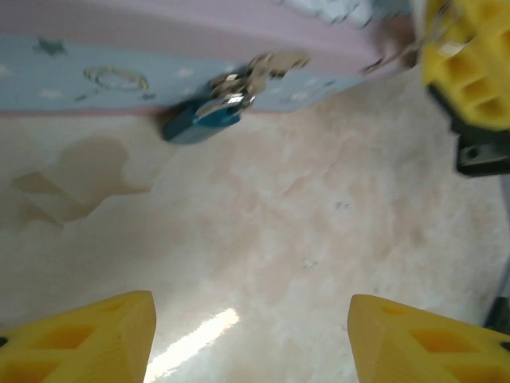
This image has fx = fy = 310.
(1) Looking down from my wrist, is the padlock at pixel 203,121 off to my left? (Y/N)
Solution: Y
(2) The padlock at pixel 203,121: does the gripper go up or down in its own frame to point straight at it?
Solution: Move up.
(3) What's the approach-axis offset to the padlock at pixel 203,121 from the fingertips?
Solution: The padlock at pixel 203,121 is 5.2 cm ahead.
